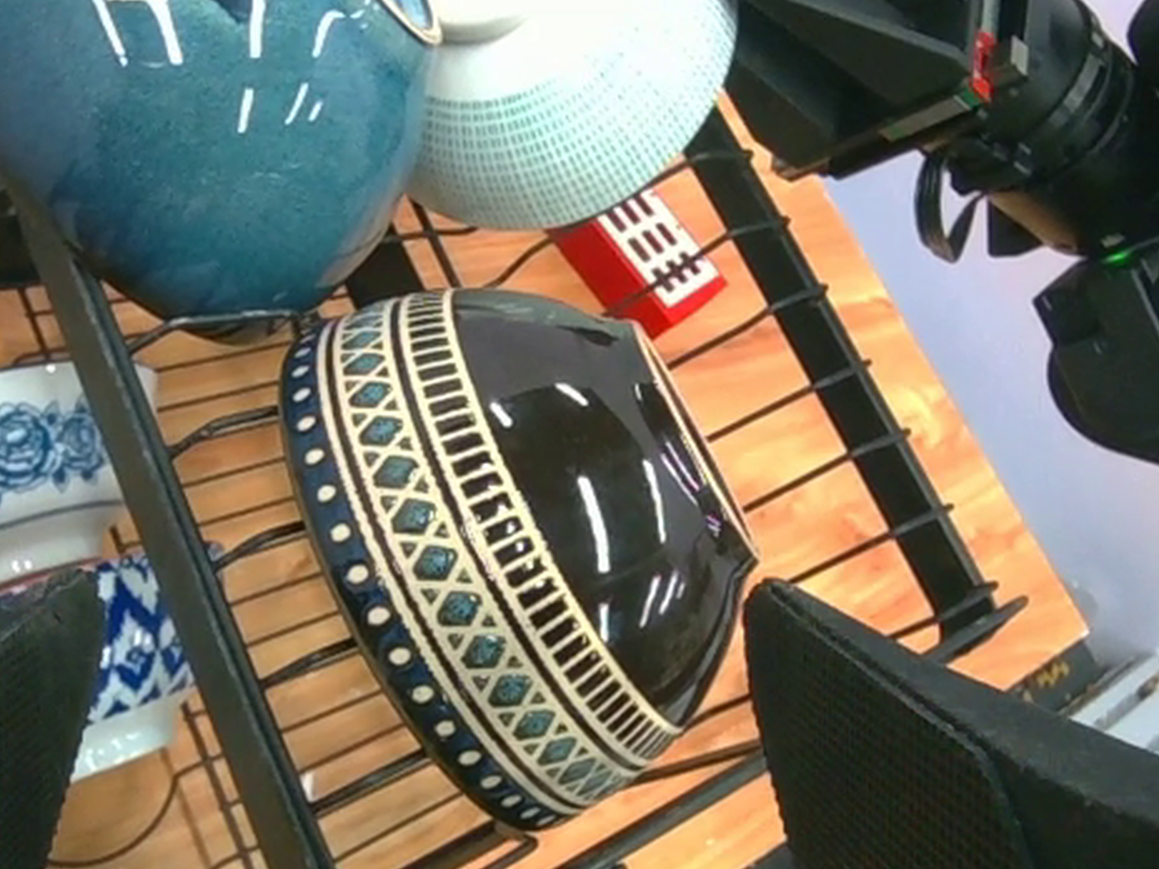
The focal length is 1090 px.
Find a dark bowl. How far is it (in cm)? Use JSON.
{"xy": [516, 504], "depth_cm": 17.5}
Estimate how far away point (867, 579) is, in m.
0.632
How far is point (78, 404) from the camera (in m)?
0.336
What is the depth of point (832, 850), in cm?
11.8
